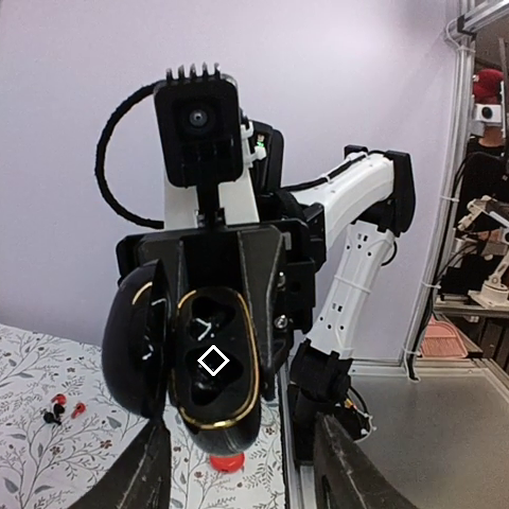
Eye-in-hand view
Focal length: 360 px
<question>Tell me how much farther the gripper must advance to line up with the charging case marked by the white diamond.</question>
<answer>The charging case marked by the white diamond: 1.1 cm.</answer>
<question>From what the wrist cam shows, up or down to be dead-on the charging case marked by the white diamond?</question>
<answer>Up, in the camera frame.</answer>
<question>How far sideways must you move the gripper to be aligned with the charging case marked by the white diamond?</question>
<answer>Best guess: 0.8 cm left.</answer>
